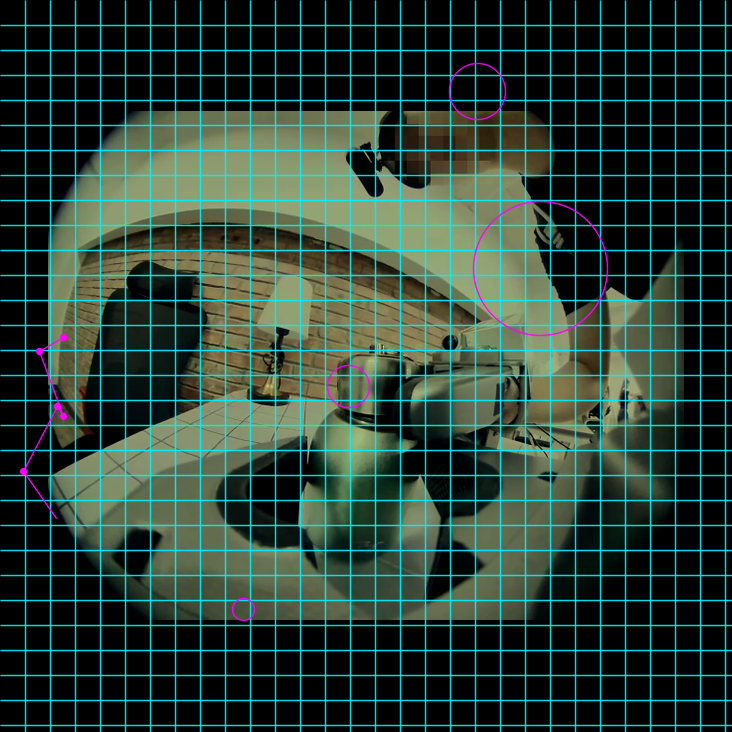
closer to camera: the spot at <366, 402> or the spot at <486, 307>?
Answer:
spot at <366, 402>
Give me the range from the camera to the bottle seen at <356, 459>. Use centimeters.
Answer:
7.6
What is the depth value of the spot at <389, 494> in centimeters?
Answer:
7.5
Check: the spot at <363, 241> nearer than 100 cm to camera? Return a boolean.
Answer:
True
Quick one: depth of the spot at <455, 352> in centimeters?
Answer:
14.0
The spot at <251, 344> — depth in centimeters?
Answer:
48.8
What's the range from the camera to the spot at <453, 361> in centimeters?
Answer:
14.0
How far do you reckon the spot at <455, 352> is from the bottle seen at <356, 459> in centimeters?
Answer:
13.4
